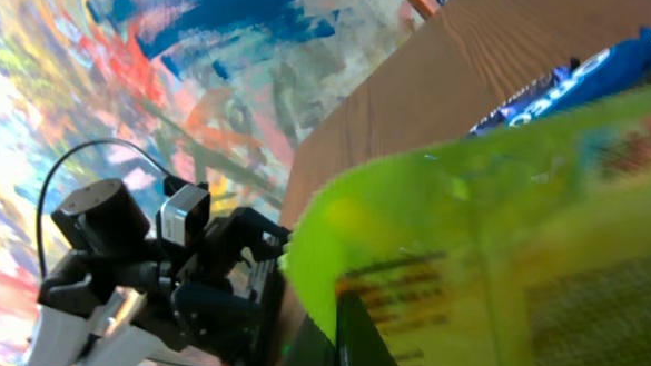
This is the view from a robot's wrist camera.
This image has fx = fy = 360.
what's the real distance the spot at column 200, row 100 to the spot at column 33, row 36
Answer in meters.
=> 0.512 meters
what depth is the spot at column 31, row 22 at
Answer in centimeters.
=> 108.0 centimeters
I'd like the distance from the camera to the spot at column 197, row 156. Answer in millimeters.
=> 1344 millimeters
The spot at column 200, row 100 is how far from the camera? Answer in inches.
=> 47.1 inches
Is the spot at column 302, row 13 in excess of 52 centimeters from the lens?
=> yes
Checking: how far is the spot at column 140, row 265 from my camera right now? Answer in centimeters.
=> 36.5 centimeters
